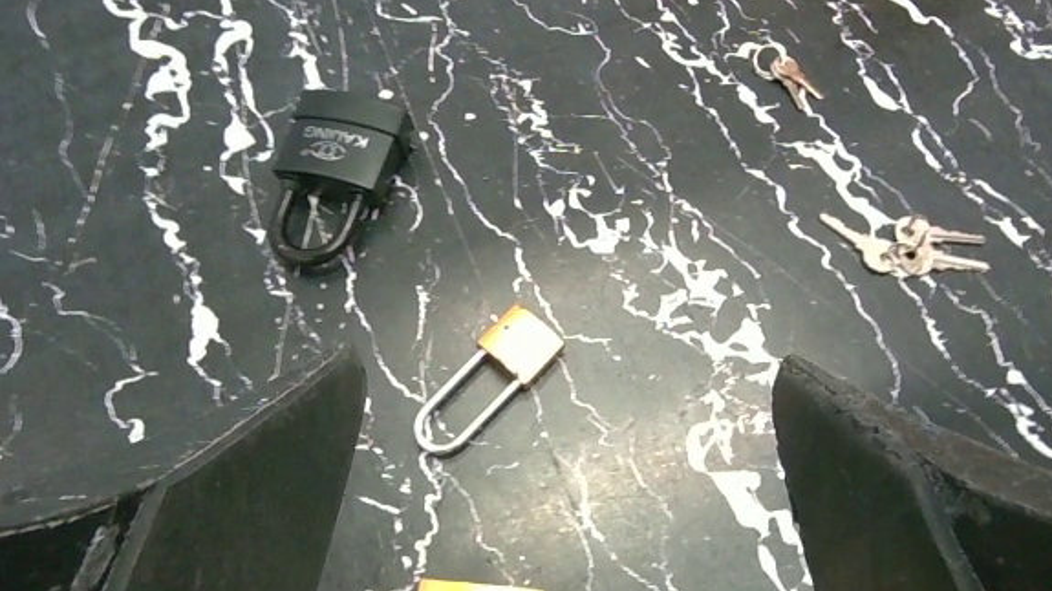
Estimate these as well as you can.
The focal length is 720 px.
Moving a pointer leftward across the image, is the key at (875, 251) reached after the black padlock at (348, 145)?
no
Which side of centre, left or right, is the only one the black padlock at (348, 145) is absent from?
right
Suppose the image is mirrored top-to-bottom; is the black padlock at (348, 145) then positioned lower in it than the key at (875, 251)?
yes
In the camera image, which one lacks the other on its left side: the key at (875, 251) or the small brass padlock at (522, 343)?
the small brass padlock
